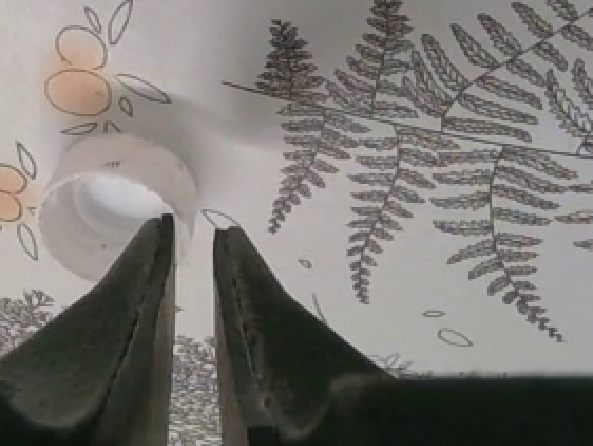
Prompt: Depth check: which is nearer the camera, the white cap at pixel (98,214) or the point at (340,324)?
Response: point at (340,324)

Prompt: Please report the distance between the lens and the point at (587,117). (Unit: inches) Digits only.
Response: 6.0

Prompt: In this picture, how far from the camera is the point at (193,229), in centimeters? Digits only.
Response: 17.0

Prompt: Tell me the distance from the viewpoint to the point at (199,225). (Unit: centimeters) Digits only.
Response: 17.5

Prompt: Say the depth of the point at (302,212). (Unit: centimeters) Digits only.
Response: 17.1

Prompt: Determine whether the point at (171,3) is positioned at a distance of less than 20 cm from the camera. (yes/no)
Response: Yes.

